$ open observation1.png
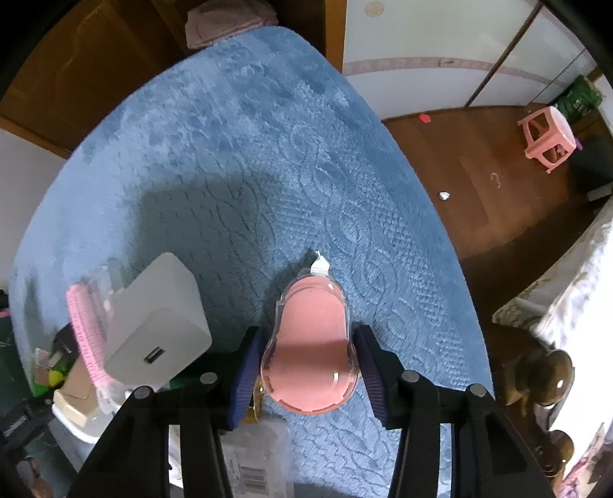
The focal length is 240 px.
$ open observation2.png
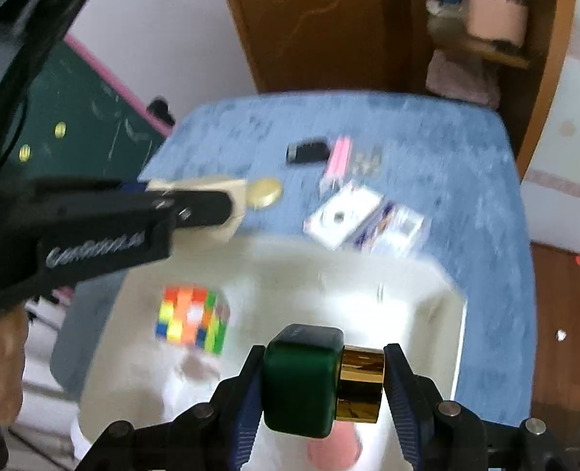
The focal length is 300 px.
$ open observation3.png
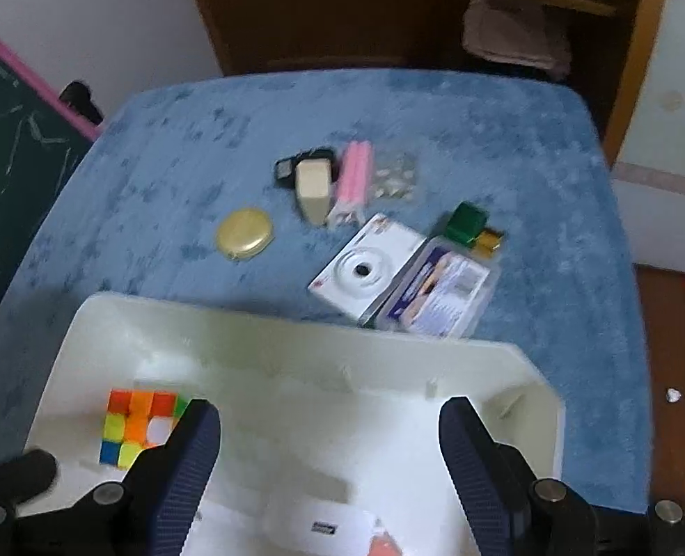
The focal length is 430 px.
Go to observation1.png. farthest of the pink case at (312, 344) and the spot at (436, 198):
spot at (436, 198)
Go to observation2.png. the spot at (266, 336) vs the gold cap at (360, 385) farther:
spot at (266, 336)
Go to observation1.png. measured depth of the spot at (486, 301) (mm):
739
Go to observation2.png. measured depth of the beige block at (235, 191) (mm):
169
